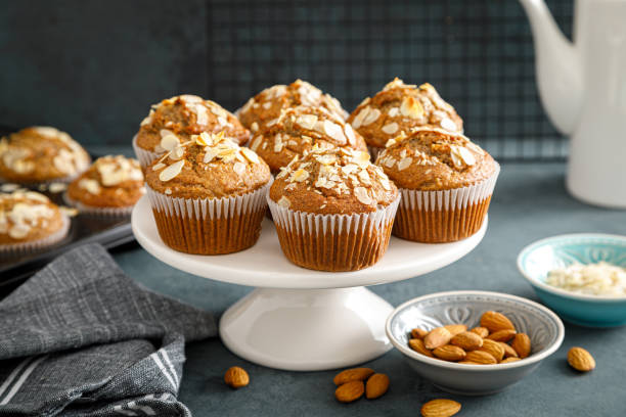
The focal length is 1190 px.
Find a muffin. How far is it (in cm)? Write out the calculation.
Position in the image: (333, 210)
Edge pixels: (280, 172), (386, 247)
Size in the image = √((386 - 280)² + (247 - 172)²) = 130 px
True size ≈ 7.0 cm
Distance = focal length × true size / size in the image = 1190 × 7.0 / 130 = 64.1 cm
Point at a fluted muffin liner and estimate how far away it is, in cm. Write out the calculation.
Position in the image: (333, 237)
Edge pixels: (278, 236), (389, 237)
Size in the image = √((389 - 278)² + (237 - 236)²) = 111 px
True size ≈ 6.0 cm
Distance = focal length × true size / size in the image = 1190 × 6.0 / 111 = 64.3 cm
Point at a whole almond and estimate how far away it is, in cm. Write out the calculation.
Position in the image: (352, 375)
Edge pixels: (332, 380), (373, 371)
Size in the image = √((373 - 332)² + (380 - 371)²) = 42 px
True size ≈ 2.4 cm
Distance = focal length × true size / size in the image = 1190 × 2.4 / 42 = 68.0 cm
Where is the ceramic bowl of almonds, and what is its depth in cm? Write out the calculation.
Position in the image: (474, 338)
Edge pixels: (388, 336), (562, 340)
Size in the image = √((562 - 388)² + (340 - 336)²) = 174 px
True size ≈ 9.8 cm
Distance = focal length × true size / size in the image = 1190 × 9.8 / 174 = 67.0 cm
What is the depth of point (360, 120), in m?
0.741
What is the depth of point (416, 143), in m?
0.684
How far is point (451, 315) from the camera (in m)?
0.702
